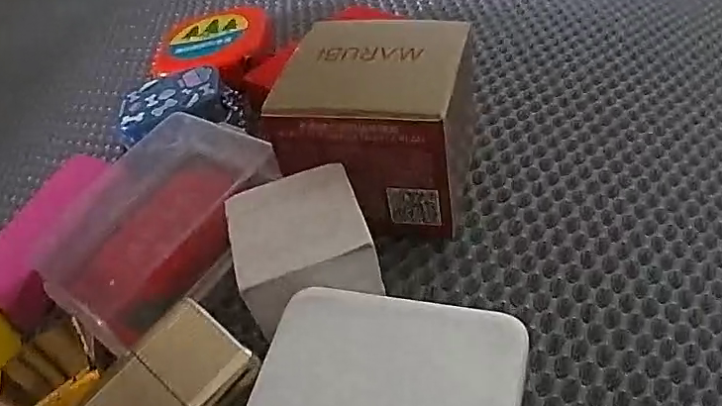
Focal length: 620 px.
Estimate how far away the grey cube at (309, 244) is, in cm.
14.1
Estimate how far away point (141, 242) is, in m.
0.154
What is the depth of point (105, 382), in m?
0.132
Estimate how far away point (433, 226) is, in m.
0.166
